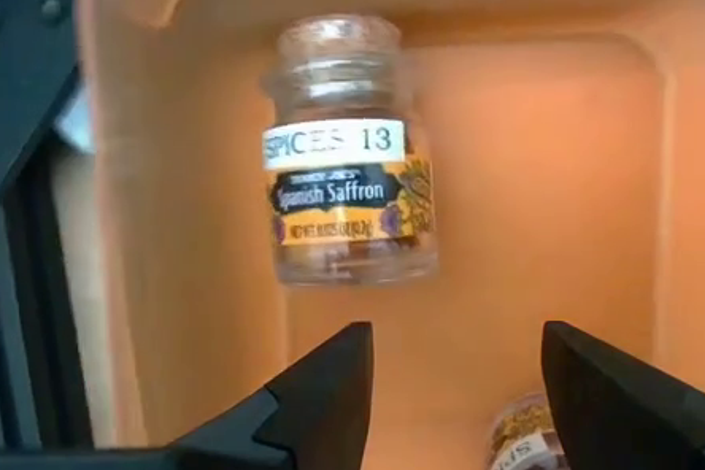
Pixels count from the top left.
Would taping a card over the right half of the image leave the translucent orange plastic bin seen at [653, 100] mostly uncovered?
no
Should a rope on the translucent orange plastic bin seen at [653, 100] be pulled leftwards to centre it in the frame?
yes
